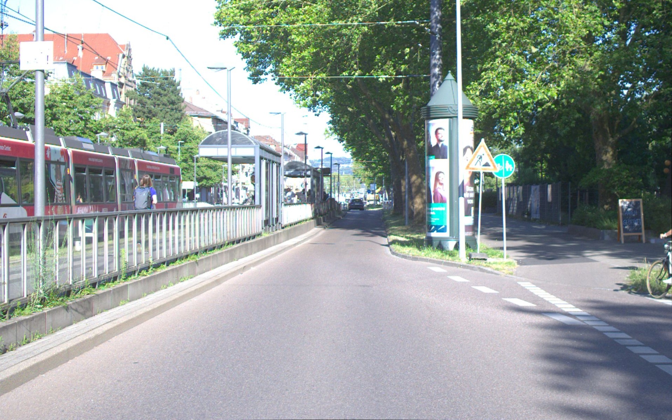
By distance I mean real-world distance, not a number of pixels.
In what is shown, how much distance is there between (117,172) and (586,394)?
107ft

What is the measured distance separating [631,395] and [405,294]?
37.9 feet

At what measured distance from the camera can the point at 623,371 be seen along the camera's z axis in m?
11.6

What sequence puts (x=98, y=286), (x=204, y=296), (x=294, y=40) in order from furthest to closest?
(x=294, y=40) > (x=204, y=296) > (x=98, y=286)

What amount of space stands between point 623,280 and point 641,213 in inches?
507

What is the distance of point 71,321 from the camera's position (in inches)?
497

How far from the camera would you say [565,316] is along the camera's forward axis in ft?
57.5

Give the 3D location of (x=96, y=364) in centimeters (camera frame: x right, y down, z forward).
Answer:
(-235, 156, 1185)

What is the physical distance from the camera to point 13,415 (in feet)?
29.3

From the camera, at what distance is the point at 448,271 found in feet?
95.0

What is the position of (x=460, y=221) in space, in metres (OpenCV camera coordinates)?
(3.73, 0.44, 35.23)

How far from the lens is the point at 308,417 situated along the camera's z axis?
29.5 feet

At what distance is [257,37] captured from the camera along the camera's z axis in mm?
58929

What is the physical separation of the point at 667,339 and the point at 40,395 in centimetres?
783

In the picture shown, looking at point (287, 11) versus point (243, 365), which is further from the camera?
point (287, 11)

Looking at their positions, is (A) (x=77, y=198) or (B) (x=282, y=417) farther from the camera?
(A) (x=77, y=198)

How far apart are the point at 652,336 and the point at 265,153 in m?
22.3

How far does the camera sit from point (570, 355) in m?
12.9

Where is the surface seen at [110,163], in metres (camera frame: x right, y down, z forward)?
(-7.46, -1.39, 40.06)

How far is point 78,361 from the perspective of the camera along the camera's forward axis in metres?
11.3

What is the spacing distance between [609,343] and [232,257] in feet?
43.5

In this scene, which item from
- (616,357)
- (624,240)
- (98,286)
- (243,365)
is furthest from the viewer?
(624,240)

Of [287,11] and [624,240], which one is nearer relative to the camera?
[624,240]
